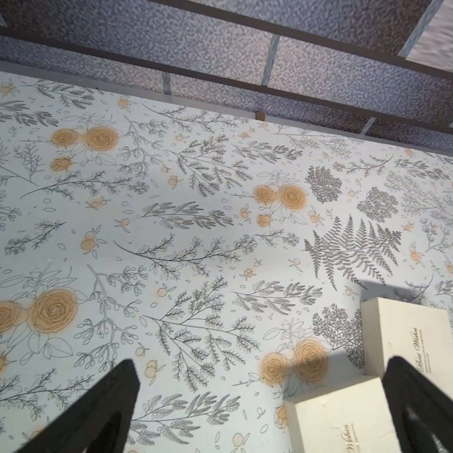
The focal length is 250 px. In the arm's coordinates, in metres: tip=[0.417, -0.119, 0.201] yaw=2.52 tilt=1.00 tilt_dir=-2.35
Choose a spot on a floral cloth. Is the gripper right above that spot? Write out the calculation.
Floral cloth: at (110, 227)
Spot straight below the gripper: (214, 374)
Gap right in the picture ≈ -0.129 m
Gap up in the picture ≈ 0.137 m
Picture right, in the arm's axes = (cos(yaw), sin(yaw)) = (cos(2.52), sin(2.52)) = (-0.813, 0.582)
Picture up, in the arm's axes = (-sin(yaw), cos(yaw)) = (-0.582, -0.813)
Move = gap right · picture right + gap up · picture up = -0.129 · (-0.813, 0.582) + 0.137 · (-0.582, -0.813) = (0.025, -0.186) m
Target = tip + move = (0.417, -0.119) + (0.025, -0.186) = (0.442, -0.305) m
Length of the move = √(0.025² + (-0.186)²) = 0.188 m
Lined up (within 0.02 m)? 0.188 ≥ 0.02, so no
